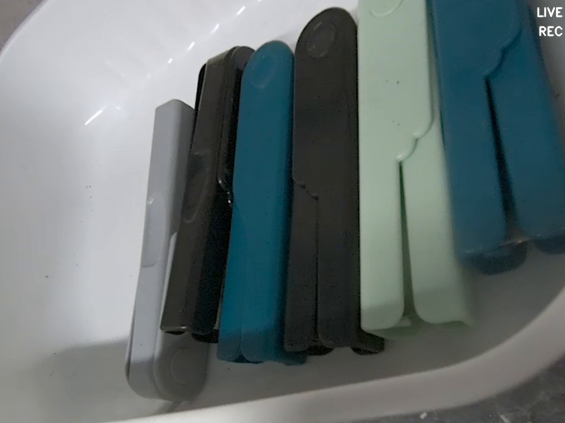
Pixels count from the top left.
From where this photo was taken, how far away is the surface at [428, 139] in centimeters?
16.0

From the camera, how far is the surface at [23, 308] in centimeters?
31.4

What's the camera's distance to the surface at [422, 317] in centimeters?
14.3

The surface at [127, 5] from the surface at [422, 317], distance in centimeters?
24.7

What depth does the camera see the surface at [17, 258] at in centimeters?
32.2

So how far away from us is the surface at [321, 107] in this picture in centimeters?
19.5

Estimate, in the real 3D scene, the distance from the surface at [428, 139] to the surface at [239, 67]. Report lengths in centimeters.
11.5

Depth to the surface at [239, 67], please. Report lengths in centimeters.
24.1

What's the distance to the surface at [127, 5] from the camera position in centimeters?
29.7

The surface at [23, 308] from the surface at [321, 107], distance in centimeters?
24.1

